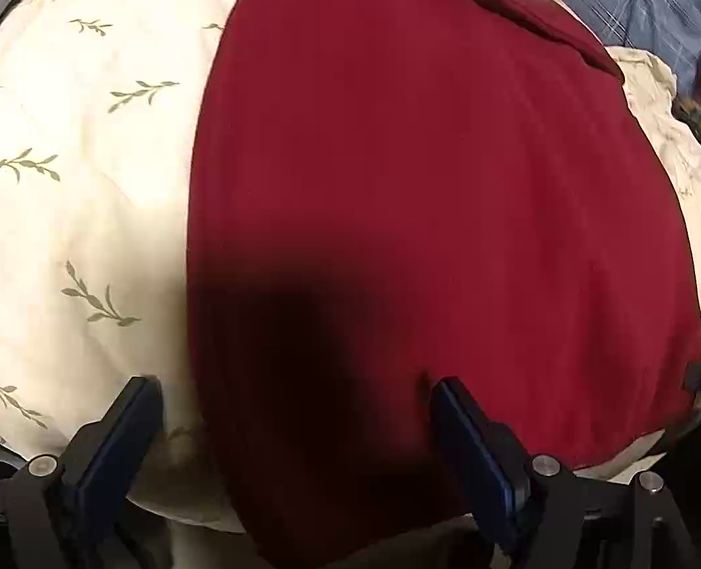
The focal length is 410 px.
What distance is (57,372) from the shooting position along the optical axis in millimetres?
92

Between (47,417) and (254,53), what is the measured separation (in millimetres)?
144

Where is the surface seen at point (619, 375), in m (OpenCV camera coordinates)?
(0.132, 0.044, 0.162)

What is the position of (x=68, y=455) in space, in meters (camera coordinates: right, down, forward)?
(-0.059, 0.038, 0.067)

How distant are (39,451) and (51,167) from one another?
9.1 centimetres

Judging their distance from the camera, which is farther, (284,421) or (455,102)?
(455,102)

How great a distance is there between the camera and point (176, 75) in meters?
0.125

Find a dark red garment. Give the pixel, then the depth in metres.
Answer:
[422,184], 0.142 metres

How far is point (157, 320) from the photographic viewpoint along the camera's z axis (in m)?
0.107

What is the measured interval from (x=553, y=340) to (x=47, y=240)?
185mm

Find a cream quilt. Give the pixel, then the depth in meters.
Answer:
(51, 211), 0.096 meters

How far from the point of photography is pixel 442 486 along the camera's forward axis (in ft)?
0.390

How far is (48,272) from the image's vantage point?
0.304ft

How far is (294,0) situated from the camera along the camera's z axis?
152 millimetres

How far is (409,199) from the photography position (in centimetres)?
13.8

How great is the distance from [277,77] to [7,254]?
109 millimetres

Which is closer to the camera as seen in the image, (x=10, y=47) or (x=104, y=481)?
(x=104, y=481)

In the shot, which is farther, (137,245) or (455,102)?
(455,102)

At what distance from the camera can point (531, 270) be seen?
6.05 inches
